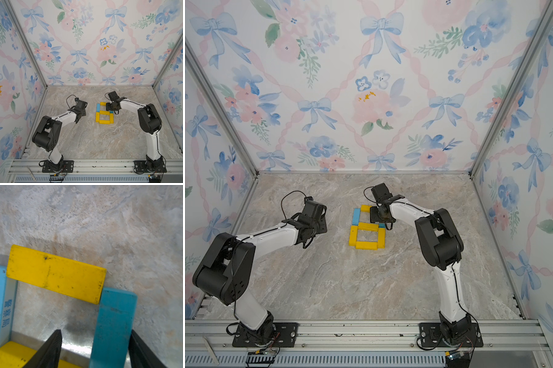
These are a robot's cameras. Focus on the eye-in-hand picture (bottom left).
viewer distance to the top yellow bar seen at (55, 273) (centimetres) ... 9.1
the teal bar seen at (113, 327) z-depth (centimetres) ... 8.6
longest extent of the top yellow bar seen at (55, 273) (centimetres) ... 9.1
